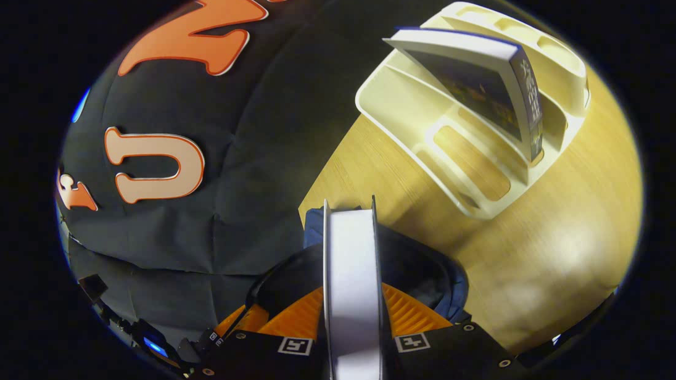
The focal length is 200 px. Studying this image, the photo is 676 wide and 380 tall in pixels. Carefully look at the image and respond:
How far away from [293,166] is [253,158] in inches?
5.34

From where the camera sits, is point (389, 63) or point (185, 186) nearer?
point (389, 63)

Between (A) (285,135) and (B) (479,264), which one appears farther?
(A) (285,135)

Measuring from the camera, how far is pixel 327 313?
9.9 cm

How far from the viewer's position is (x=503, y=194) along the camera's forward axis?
229mm

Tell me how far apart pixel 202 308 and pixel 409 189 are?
0.81 metres

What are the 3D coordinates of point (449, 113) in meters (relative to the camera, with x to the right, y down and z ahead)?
(0.211, -0.170, 0.308)

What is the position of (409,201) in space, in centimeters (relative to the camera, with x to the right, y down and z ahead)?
(14.5, 2.5, 38.3)

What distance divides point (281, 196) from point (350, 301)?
60.6 centimetres

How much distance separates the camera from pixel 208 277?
57.1 centimetres

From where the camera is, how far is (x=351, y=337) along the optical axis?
9.1 centimetres

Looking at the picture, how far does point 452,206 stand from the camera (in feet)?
0.99

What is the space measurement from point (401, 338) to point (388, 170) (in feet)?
1.34

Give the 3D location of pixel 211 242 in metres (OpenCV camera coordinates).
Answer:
(-0.462, 0.204, 0.587)

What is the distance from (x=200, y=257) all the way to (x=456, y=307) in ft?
2.60

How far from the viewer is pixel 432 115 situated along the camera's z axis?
0.31 metres

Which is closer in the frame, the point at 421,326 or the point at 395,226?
the point at 421,326

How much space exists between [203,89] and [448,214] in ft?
1.74

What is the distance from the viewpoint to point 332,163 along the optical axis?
0.62 m

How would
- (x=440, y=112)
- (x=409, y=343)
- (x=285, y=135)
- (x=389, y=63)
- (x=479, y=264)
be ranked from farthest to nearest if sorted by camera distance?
(x=285, y=135) > (x=440, y=112) > (x=479, y=264) > (x=389, y=63) > (x=409, y=343)

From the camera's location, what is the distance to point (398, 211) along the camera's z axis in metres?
0.40

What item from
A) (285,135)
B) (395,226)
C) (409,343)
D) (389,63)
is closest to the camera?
(409,343)

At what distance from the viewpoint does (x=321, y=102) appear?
1.432 ft
